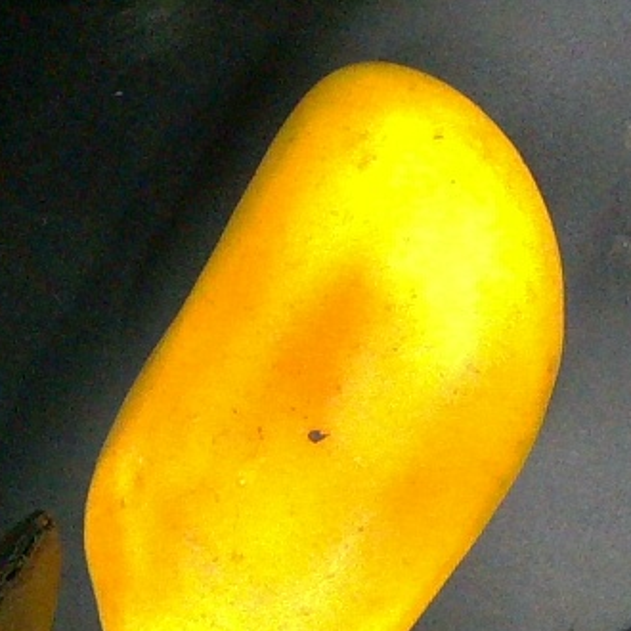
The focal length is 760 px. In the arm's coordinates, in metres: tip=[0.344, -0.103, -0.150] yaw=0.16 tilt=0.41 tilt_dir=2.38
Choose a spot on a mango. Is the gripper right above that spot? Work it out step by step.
Mango: at (327, 383)
Going straight down, the gripper lands at: (378, 522)
Gap right in the picture ≈ -0.008 m
Gap up in the picture ≈ 0.020 m
Picture right, in the arm's axes = (cos(yaw), sin(yaw)) = (cos(0.16), sin(0.16)) = (0.987, 0.159)
Picture up, in the arm's axes = (-sin(yaw), cos(yaw)) = (-0.159, 0.987)
Move = gap right × picture right + gap up × picture up = -0.008 × (0.987, 0.159) + 0.020 × (-0.159, 0.987) = (-0.011, 0.018) m
Target = tip + move = (0.344, -0.103) + (-0.011, 0.018) = (0.333, -0.085) m
Distance to move = √((-0.011)² + 0.018²) = 0.021 m
Lined up (within 0.02 m)? 0.021 ≥ 0.02, so no
